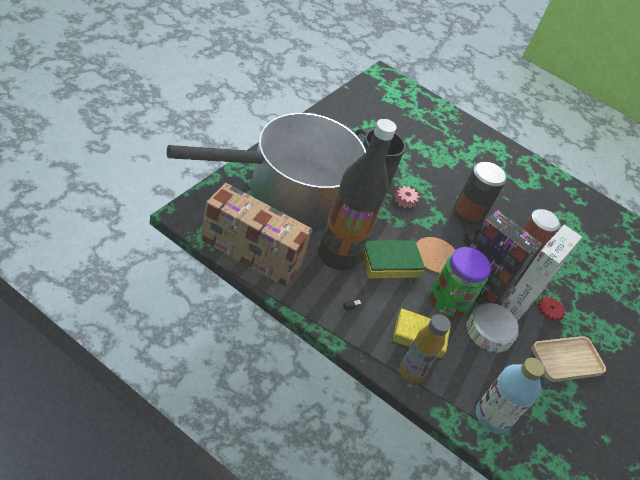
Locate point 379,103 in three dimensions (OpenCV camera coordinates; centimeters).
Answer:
(13.6, -31.2, 162.2)

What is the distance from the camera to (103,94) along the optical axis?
94.47 inches

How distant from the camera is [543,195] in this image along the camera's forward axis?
153.1cm

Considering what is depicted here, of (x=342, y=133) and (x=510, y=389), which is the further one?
(x=342, y=133)

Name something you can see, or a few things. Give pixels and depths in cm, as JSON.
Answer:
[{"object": "can", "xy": [479, 193], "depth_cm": 134.3}, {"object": "box", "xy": [255, 233], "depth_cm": 115.3}]

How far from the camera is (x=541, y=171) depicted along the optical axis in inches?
62.48

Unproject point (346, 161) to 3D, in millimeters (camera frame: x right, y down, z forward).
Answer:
(51, -152, 1375)

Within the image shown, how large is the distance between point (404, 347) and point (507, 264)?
223 millimetres

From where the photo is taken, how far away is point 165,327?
1845 millimetres

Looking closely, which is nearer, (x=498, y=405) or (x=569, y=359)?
(x=498, y=405)

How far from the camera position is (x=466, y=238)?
137.0 centimetres

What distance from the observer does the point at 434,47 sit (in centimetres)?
309.0

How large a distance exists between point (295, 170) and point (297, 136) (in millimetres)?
67

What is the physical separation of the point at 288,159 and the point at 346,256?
0.287 meters

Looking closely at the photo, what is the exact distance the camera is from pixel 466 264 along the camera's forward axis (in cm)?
117.6

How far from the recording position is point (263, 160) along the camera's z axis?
124.1cm

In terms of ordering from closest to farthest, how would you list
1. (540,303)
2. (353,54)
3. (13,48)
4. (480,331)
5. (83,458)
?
1. (83,458)
2. (480,331)
3. (540,303)
4. (13,48)
5. (353,54)

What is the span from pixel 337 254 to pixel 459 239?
11.31 inches
